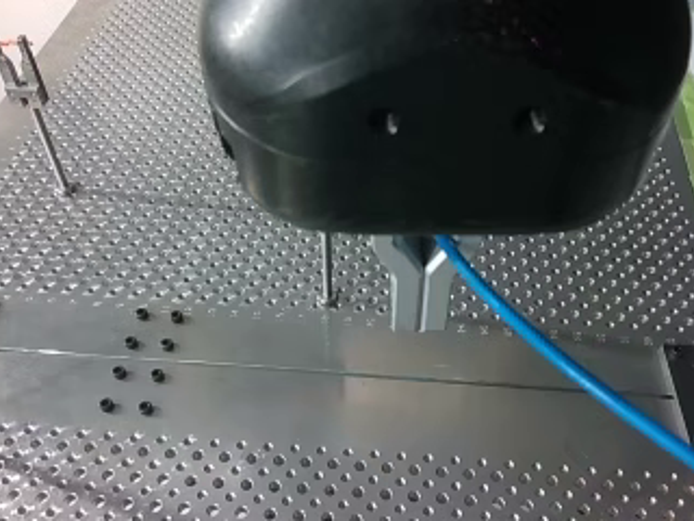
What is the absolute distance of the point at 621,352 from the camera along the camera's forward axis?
55.3 cm

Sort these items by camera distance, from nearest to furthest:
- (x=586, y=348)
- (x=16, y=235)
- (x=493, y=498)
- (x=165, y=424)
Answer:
(x=493, y=498), (x=165, y=424), (x=586, y=348), (x=16, y=235)

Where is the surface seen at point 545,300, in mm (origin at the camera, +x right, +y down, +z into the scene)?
(180, 36, 592)

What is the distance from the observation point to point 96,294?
0.596m

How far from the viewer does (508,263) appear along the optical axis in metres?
0.624

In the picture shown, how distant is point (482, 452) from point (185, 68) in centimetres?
61.3

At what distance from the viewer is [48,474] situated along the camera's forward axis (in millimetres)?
480

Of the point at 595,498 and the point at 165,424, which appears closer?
the point at 595,498

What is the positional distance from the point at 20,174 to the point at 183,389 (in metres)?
0.337

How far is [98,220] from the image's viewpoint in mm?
662

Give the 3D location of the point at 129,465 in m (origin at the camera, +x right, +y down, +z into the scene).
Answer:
(-0.158, 0.149, 0.484)

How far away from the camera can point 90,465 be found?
0.484 metres

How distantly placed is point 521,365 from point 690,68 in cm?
56.4

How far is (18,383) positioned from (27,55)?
0.882ft

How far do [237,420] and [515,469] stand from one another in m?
0.212

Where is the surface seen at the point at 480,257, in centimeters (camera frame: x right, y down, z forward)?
(12.8, -0.3, 62.9)

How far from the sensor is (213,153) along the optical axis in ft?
2.412

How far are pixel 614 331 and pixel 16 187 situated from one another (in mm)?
601

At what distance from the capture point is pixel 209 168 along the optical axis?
2.354 feet

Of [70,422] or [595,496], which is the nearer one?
[595,496]

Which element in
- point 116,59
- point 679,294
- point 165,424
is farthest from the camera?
point 116,59

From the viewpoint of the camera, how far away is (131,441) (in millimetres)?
497

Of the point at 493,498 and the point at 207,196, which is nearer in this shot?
the point at 493,498
